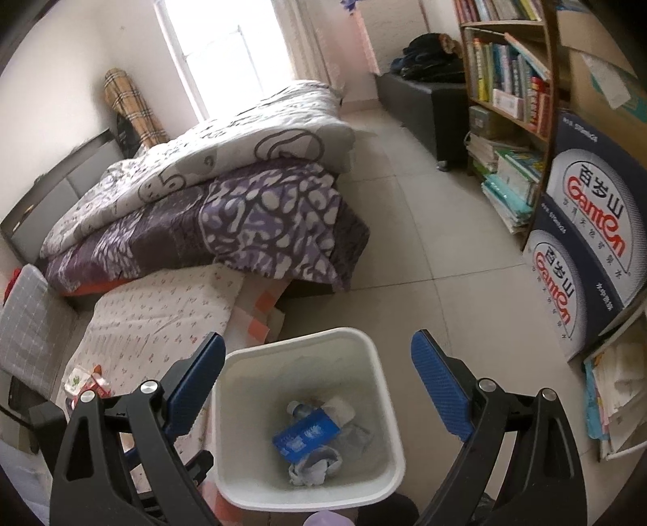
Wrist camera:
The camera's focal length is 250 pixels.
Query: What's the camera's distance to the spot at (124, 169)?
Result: roughly 145.9 cm
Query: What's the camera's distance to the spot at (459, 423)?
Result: roughly 6.1 cm
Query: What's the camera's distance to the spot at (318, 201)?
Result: roughly 46.0 cm
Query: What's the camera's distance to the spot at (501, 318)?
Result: roughly 49.6 cm
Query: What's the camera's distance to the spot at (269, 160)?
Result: roughly 51.8 cm
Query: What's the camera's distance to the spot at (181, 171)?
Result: roughly 55.3 cm
